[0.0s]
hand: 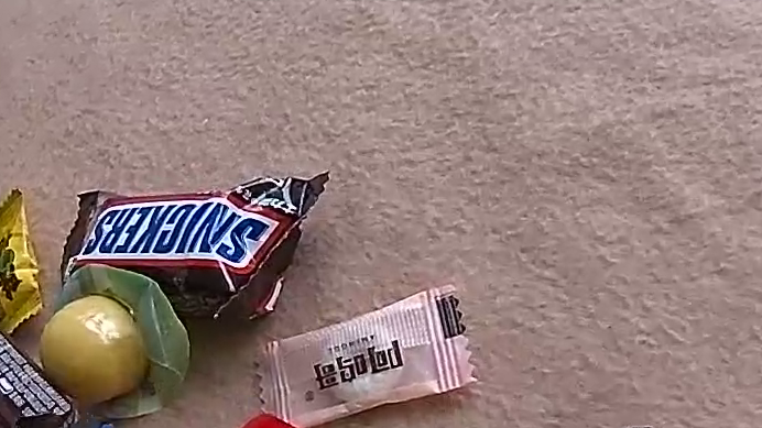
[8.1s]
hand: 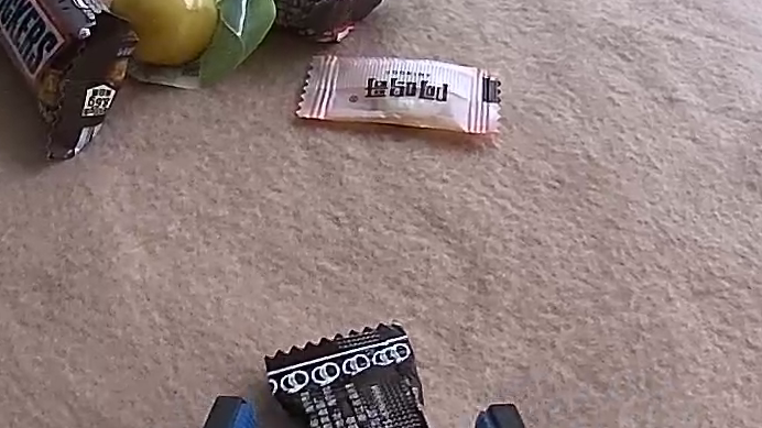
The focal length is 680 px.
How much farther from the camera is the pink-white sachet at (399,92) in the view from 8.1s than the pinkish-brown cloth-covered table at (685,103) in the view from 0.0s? 1.0 inches
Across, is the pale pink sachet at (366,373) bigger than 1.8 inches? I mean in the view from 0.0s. no
